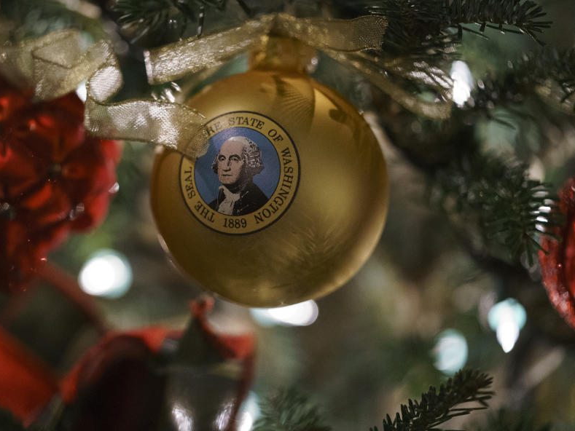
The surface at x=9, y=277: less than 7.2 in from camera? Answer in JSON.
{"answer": false}
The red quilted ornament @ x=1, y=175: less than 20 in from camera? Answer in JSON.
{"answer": true}
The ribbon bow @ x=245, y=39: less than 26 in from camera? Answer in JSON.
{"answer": true}
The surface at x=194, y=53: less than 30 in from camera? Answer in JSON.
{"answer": true}
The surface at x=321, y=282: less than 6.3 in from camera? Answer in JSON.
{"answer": false}
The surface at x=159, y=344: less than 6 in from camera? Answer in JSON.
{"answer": false}
